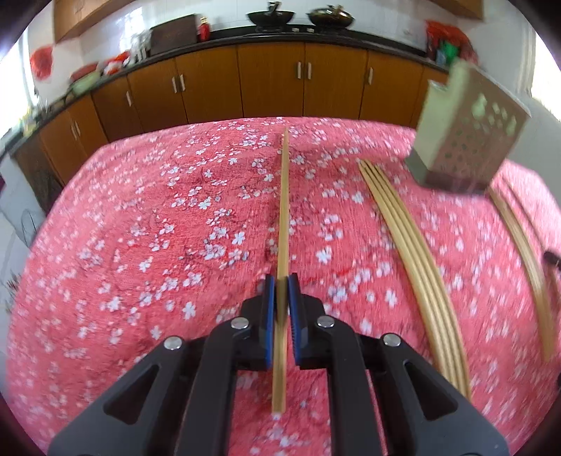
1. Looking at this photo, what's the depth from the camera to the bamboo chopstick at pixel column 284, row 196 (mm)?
As far as I can tell, the bamboo chopstick at pixel column 284, row 196 is 167 millimetres from the camera.
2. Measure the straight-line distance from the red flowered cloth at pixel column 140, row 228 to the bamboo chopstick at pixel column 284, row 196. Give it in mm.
Going straight from the red flowered cloth at pixel column 140, row 228 to the bamboo chopstick at pixel column 284, row 196 covers 127 millimetres.
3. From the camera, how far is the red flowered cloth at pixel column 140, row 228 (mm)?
Measured from the camera, the red flowered cloth at pixel column 140, row 228 is 159 millimetres away.
